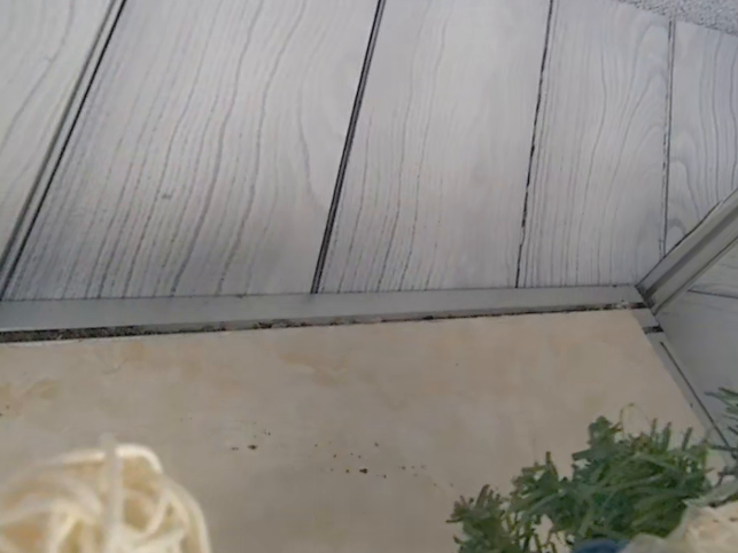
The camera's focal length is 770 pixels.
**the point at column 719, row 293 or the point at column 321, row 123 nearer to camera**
the point at column 321, row 123

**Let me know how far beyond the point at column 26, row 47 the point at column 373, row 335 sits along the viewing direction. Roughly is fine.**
25 cm

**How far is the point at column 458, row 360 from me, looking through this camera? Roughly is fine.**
62 cm

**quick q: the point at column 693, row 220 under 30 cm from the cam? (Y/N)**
N

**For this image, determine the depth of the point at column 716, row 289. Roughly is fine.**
82 cm

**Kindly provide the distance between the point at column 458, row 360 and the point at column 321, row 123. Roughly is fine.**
24 cm

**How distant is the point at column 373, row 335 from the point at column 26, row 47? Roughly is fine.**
32 cm

